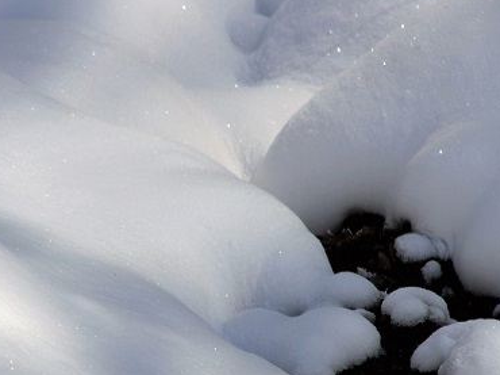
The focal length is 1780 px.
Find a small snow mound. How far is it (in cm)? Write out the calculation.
Position in the image: (306, 340)
Endpoints: (223, 332), (380, 348)
Span in the image = sqrt((380 - 223)**2 + (348 - 332)**2) = 158 px
True span ~ 29.5 cm
Depth = focal length * true span / span in the image = 1780 * 29.5 / 158 = 332.3 cm
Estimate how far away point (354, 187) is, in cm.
384.4
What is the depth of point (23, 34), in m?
3.93
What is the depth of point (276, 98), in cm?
416.5
